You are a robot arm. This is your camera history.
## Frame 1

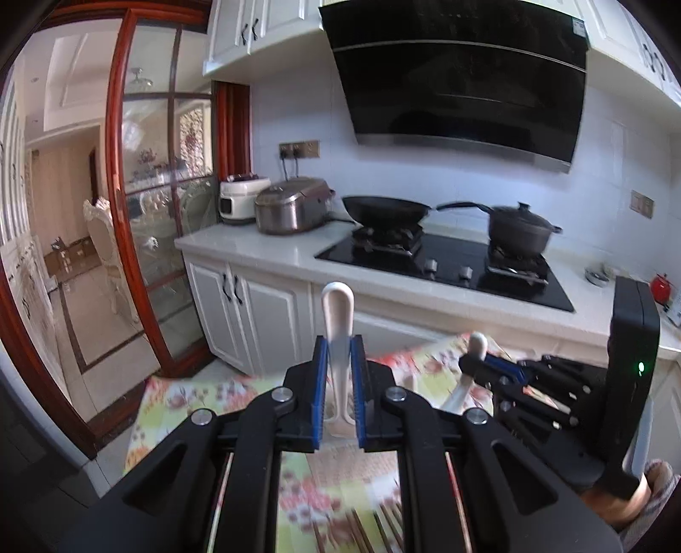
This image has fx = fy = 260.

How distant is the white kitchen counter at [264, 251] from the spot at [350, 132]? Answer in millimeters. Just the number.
706
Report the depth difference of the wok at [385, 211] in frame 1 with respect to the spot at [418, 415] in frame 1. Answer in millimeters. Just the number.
700
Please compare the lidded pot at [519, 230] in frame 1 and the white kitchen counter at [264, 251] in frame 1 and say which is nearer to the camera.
lidded pot
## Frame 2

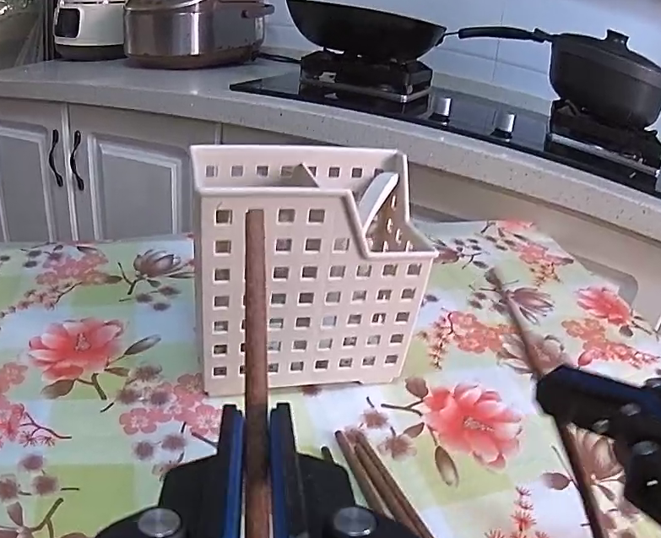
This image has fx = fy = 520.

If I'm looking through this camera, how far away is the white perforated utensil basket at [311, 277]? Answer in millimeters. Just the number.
307
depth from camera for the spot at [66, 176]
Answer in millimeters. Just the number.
1001
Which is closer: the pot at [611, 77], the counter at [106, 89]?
pot
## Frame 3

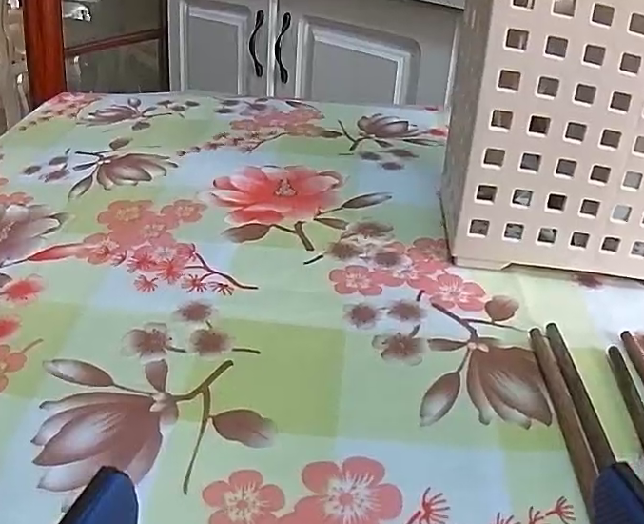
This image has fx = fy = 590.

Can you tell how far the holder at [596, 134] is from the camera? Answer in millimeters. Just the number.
232
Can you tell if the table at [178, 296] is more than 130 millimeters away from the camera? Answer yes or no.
yes
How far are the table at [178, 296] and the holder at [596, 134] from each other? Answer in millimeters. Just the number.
196
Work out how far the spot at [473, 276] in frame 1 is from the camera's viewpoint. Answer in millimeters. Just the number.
679
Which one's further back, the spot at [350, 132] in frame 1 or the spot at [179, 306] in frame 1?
spot at [179, 306] in frame 1
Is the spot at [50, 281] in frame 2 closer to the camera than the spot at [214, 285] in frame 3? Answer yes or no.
no
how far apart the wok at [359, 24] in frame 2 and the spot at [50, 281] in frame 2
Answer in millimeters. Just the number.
664
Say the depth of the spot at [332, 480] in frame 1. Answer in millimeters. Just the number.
272
